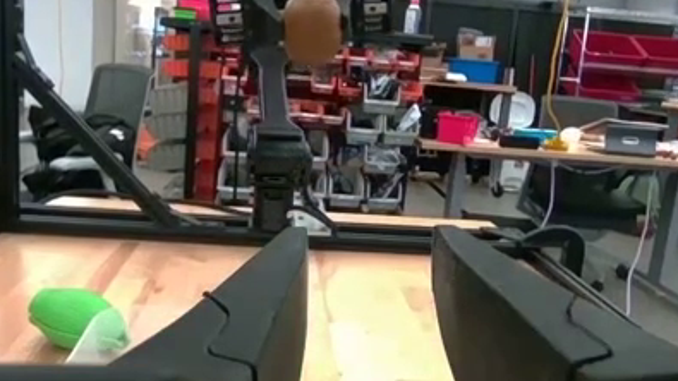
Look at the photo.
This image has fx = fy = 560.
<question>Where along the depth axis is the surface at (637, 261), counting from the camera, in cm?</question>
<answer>306.8 cm.</answer>
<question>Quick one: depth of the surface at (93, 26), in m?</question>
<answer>4.641 m.</answer>
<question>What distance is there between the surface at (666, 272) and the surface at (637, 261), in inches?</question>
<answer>5.7 in.</answer>
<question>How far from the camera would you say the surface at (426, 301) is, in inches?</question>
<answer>25.1 in.</answer>
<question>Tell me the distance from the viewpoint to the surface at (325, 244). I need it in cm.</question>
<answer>76.7 cm.</answer>
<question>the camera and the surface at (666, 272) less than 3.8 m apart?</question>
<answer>Yes.</answer>
